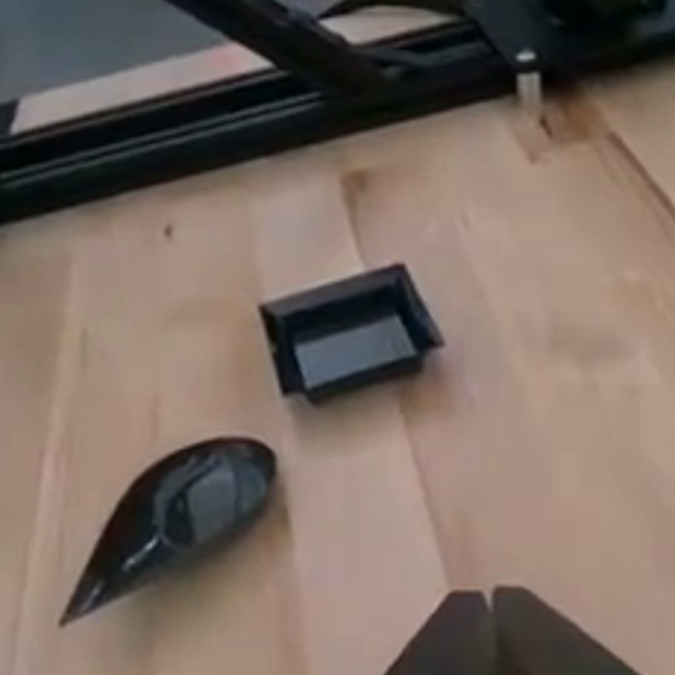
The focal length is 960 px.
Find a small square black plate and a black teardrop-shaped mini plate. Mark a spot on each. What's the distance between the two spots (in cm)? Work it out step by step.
Small square black plate: at (356, 333), depth ≈ 37.8 cm
Black teardrop-shaped mini plate: at (192, 506), depth ≈ 31.9 cm
Gap in the image plane ≈ 8.4 cm
Depth gap = 37.8 - 31.9 = 5.9 cm
Distance = sqrt(gap in the image plane^2 + depth gap^2) = sqrt(8.4^2 + 5.9^2) = 10.3 cm
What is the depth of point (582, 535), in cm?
29.5
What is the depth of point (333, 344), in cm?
37.4
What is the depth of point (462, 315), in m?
0.39
